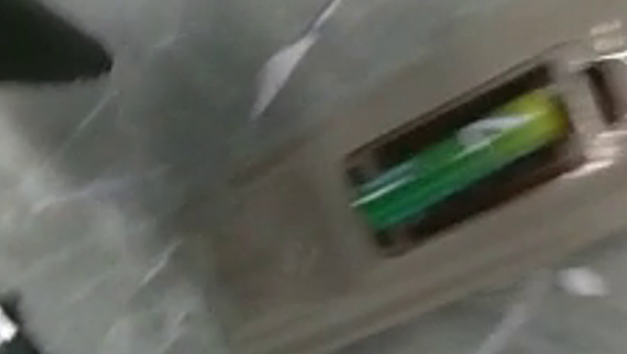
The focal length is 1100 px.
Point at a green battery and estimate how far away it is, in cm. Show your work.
Location: (483, 146)
Endpoints: (361, 215), (562, 106)
Apparent span = √((562 − 361)² + (215 − 106)²) = 229 px
Real span ≈ 4.7 cm
Depth = focal length × real span / apparent span = 1100 × 4.7 / 229 = 22.6 cm
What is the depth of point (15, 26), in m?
0.233
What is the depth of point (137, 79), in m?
0.279
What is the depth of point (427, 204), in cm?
22.1
